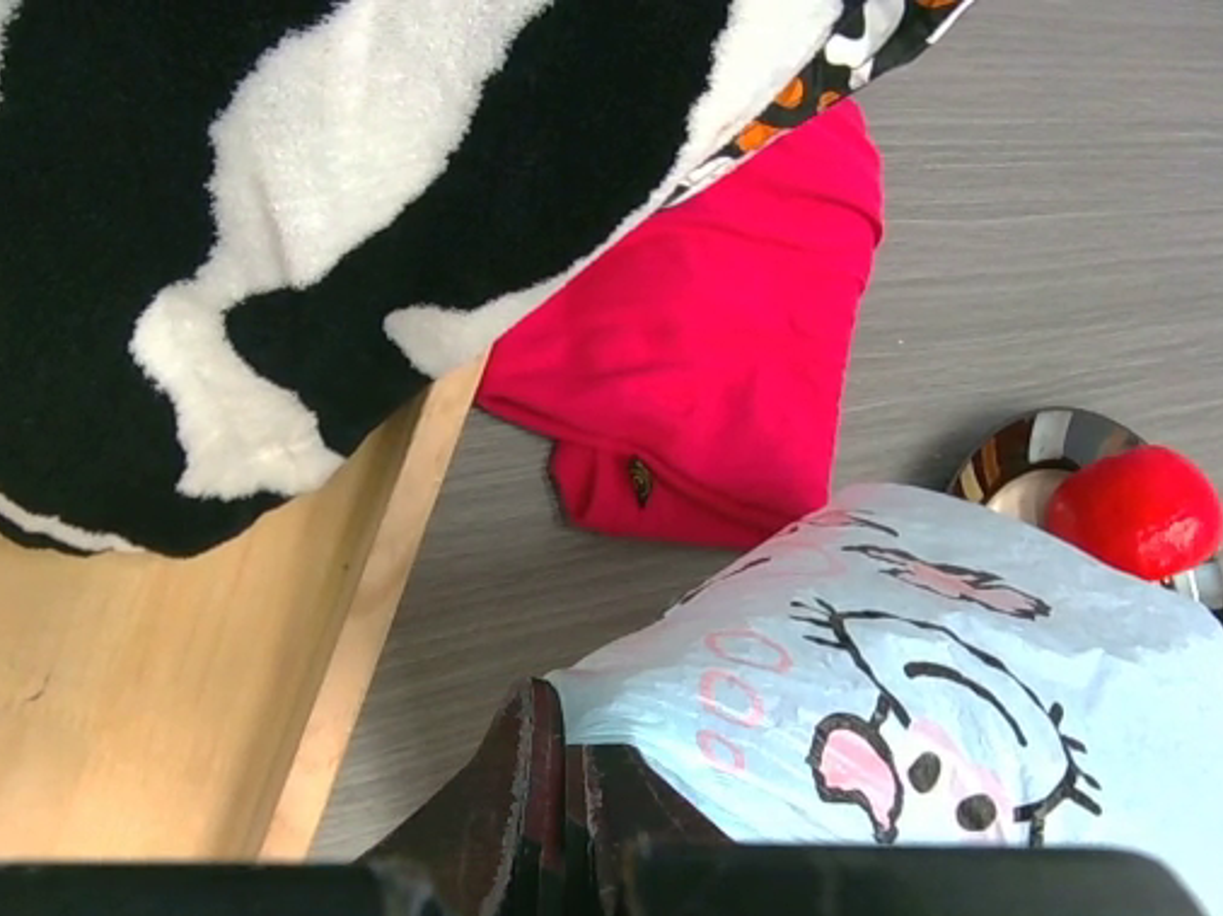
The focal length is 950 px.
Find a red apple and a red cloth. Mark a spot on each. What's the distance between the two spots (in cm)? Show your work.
Red apple: pixel (1142, 508), depth ≈ 46.0 cm
Red cloth: pixel (680, 373), depth ≈ 42.3 cm
Difference across the image ≈ 23.7 cm
Depth difference = 46.0 − 42.3 = 3.7 cm
Total distance = √(difference across the image² + depth difference²) = √(23.7² + 3.7²) = 24.0 cm
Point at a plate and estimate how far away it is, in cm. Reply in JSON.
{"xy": [1023, 460], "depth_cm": 49.9}
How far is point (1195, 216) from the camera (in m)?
0.606
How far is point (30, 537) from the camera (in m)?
0.297
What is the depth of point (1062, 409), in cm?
50.5
